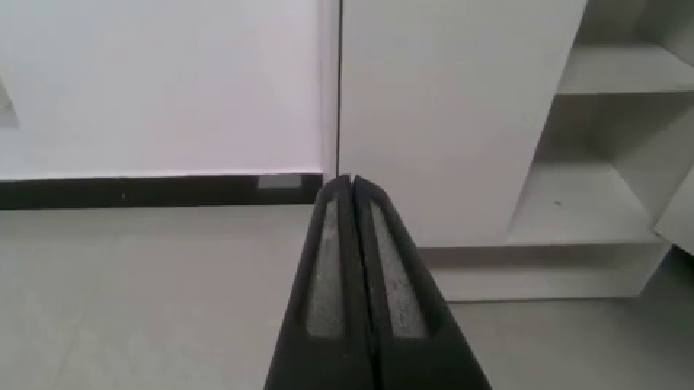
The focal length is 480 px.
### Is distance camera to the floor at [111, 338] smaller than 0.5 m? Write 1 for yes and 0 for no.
0

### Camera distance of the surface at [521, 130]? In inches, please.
approx. 20.7 in

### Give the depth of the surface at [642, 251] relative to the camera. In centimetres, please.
approx. 68.5 cm

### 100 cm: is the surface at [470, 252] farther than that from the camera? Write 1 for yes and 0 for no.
0

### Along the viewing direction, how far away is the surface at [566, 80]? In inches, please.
approx. 21.8 in

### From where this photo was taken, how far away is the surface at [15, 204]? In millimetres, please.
approx. 789 mm

